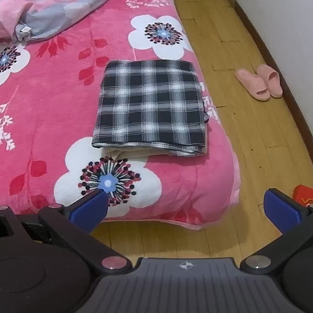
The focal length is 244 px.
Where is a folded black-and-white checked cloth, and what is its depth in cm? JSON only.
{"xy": [152, 107], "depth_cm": 53.0}
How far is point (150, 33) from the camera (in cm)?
75.8
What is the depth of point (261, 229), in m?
0.95
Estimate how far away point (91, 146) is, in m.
0.54
